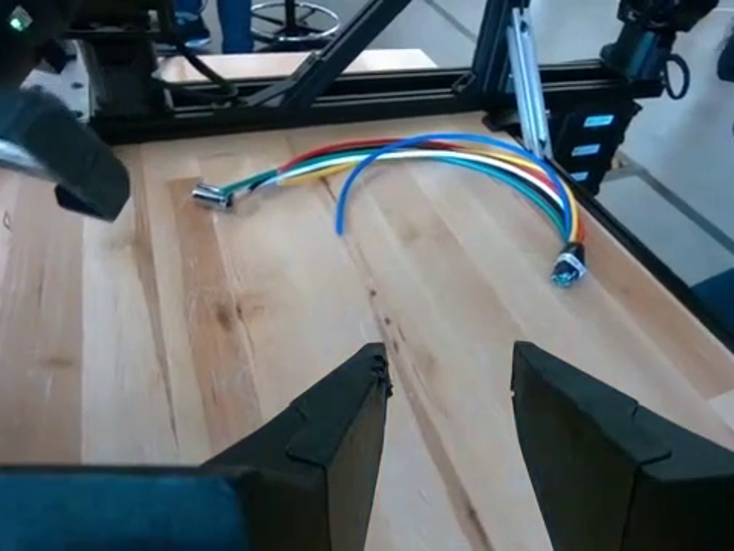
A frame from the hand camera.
Operator: Along the viewing direction, how far away is pixel column 149, row 198?
(A) 878 millimetres (B) 401 millimetres (C) 184 millimetres
Robot: (B)
Operator: Along the viewing direction, how far away is pixel column 372, row 423?
(A) 235 millimetres (B) 141 millimetres (C) 84 millimetres (D) 50 millimetres
Robot: (C)
Operator: Along the viewing direction, how far away is pixel column 591, row 81?
(A) 905 millimetres (B) 405 millimetres (C) 271 millimetres (D) 606 millimetres
Robot: (D)
Operator: Along the viewing direction, how far away is pixel column 94, row 147?
(A) 84 millimetres (B) 174 millimetres (C) 58 millimetres (D) 121 millimetres
Robot: (B)
Operator: Along the viewing direction, how far away is pixel column 191, row 397?
(A) 180 millimetres (B) 281 millimetres
Robot: (B)
Operator: Along the viewing direction, how far away is pixel column 476, row 473?
(A) 259 millimetres (B) 799 millimetres (C) 454 millimetres (D) 147 millimetres
Robot: (A)
